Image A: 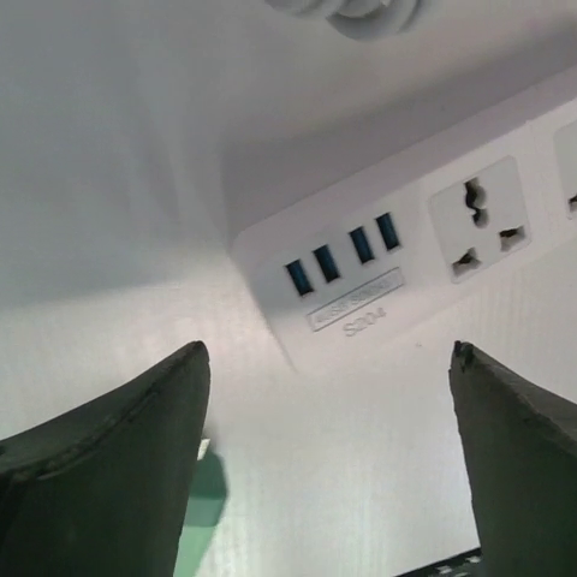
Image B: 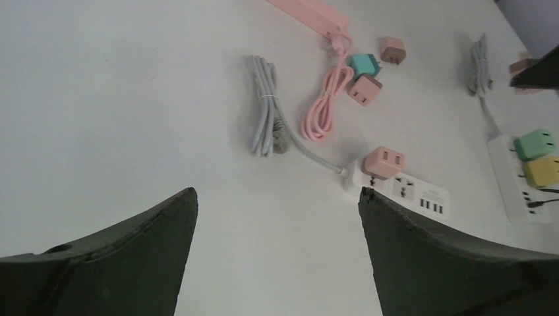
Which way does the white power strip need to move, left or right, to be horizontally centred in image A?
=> left
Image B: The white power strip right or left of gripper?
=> right
